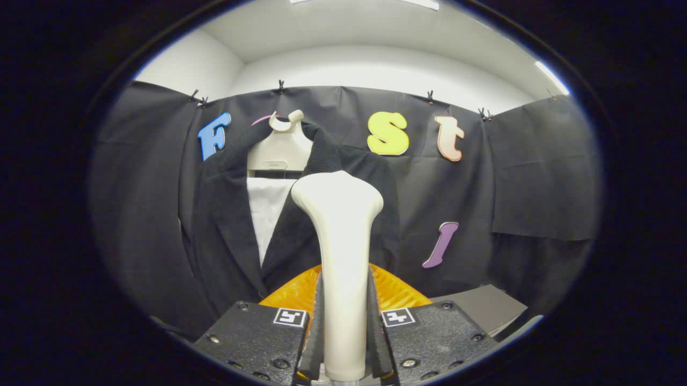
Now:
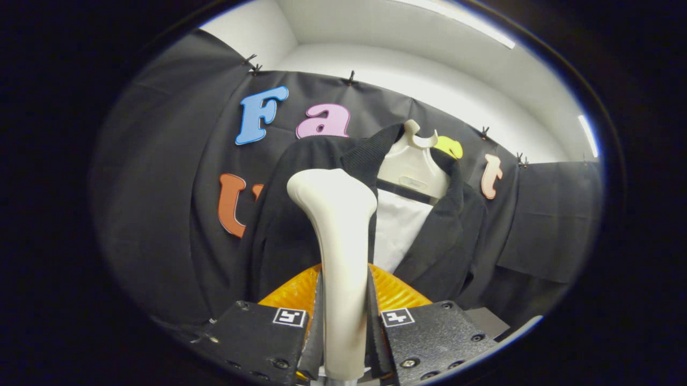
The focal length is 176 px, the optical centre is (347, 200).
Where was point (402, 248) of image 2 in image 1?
[274, 223]
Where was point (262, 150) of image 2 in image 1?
hidden
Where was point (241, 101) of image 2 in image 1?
[198, 134]
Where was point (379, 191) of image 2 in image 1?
[249, 180]
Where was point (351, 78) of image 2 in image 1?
[281, 87]
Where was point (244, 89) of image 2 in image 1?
[198, 123]
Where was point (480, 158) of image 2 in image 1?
[431, 123]
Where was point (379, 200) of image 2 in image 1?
[249, 187]
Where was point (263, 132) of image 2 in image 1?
hidden
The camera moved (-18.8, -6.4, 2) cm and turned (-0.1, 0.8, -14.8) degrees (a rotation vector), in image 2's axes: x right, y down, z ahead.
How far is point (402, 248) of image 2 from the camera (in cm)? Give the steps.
In image 1: (274, 223)
Lens distortion: too large to triangulate
Depth by eye ~ 21.7 cm
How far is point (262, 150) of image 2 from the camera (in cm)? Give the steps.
In image 1: hidden, so can't triangulate
Depth by eye ~ 64.4 cm
